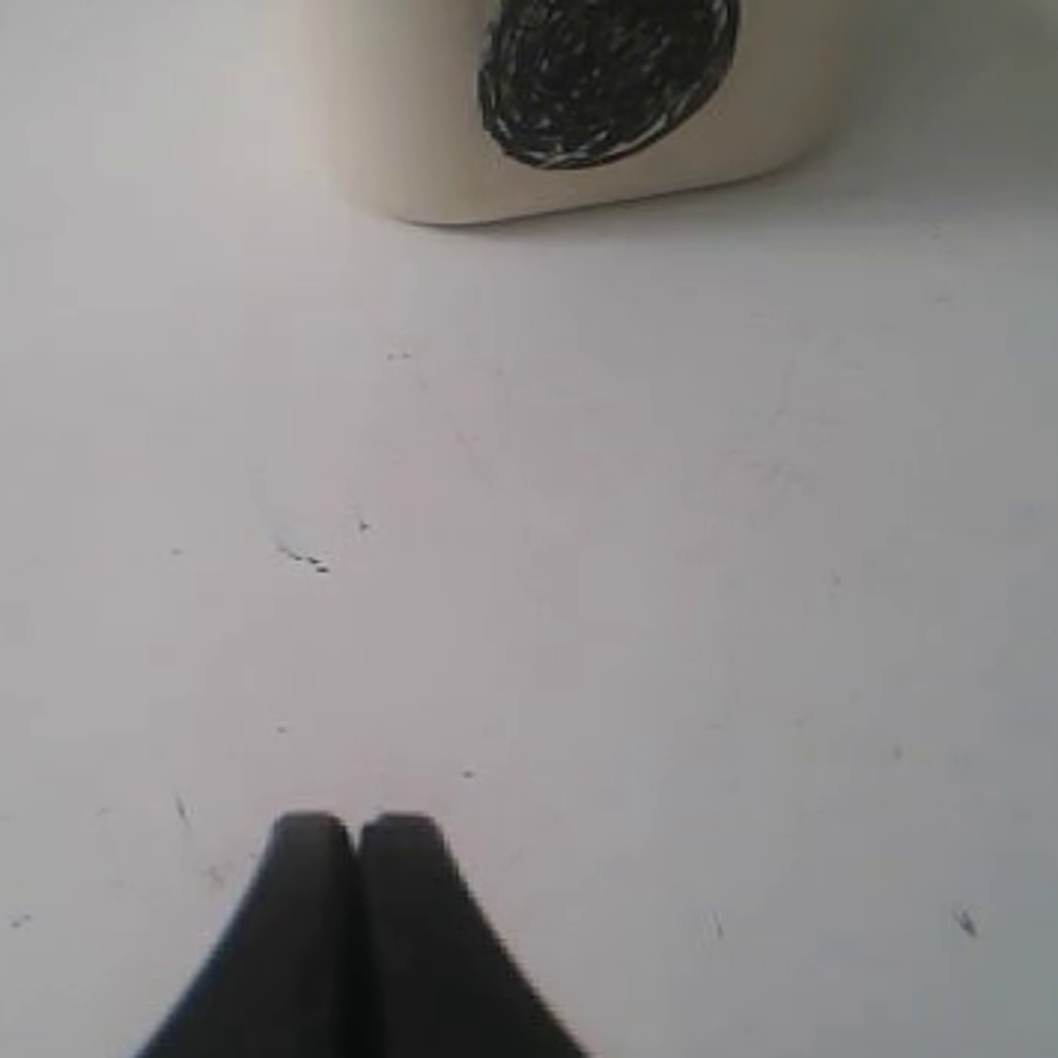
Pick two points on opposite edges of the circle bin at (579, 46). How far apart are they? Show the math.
Actual span: about 14.2 cm
Opposite edges: (290, 52), (847, 52)
Span in pixels = 847 - 290 = 557 px
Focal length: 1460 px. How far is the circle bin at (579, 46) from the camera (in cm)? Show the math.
Depth = focal length * actual span / span in pixels = 1460 * 14.2 / 557 = 37.2 cm
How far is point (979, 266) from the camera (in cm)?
37.9
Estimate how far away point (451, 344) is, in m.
0.371
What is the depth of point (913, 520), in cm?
31.2
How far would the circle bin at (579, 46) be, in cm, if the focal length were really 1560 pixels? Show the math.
Depth = focal length * actual span / span in pixels = 1560 * 14.2 / 557 = 39.8 cm
